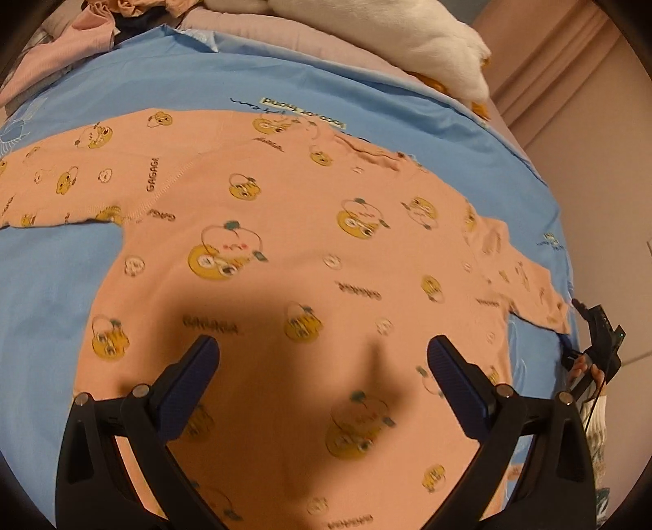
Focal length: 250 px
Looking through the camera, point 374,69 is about 28.0 cm away.
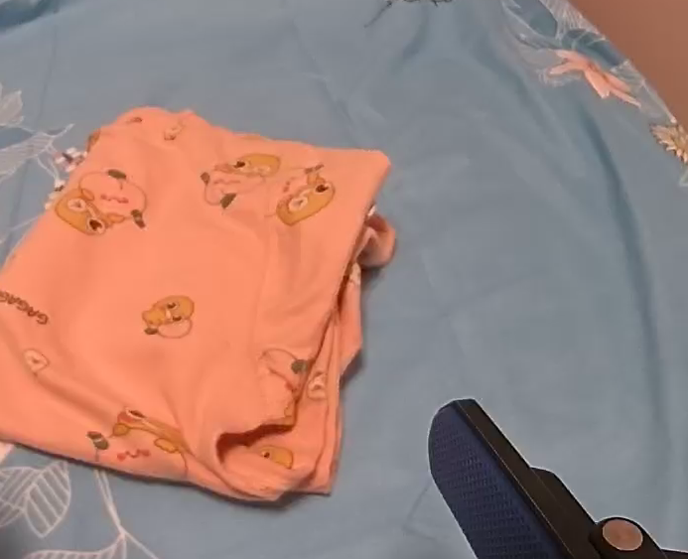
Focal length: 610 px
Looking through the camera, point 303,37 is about 50.6 cm away.
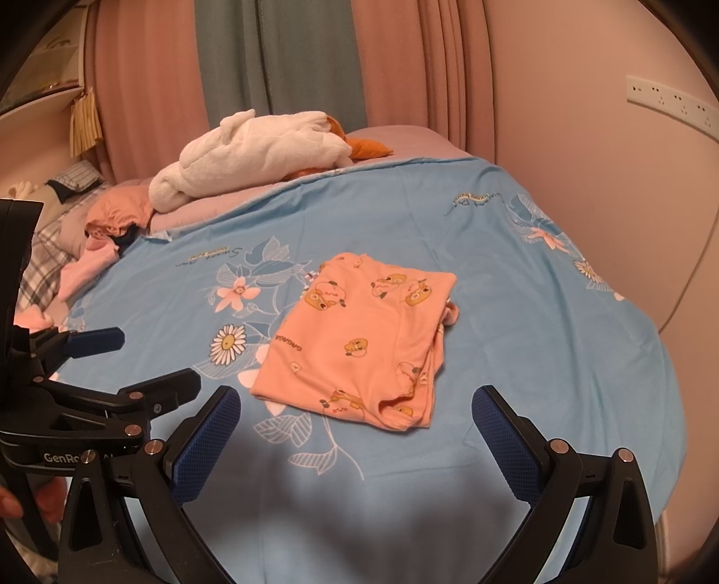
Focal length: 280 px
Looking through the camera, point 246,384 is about 26.6 cm away.
